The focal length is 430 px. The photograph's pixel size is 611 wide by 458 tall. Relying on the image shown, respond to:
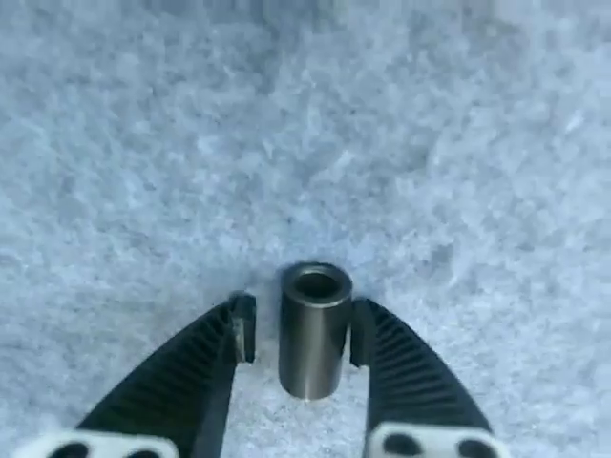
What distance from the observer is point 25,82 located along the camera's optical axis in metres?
0.10

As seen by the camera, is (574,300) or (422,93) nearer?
(422,93)

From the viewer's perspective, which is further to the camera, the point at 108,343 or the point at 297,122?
the point at 108,343

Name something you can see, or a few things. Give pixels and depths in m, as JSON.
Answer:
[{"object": "short metal sleeve", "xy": [314, 334], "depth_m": 0.108}]

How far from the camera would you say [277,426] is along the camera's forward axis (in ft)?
0.50

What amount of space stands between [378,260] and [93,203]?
0.08 metres

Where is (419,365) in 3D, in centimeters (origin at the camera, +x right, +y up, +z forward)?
(2.3, -3.0, 9.4)

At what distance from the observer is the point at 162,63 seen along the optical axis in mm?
97

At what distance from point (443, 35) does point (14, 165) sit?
10.8 centimetres

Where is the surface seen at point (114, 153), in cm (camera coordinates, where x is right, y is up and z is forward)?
(-4.9, 1.9, 10.7)

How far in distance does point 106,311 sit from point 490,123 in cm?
11.9

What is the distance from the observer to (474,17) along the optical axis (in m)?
0.09

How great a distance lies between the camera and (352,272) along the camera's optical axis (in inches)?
4.76

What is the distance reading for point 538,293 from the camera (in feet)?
0.40

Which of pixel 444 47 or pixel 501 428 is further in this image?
pixel 501 428

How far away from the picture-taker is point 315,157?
10.6 centimetres

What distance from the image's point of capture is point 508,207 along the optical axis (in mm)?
111

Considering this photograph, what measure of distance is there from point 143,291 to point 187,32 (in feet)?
0.24
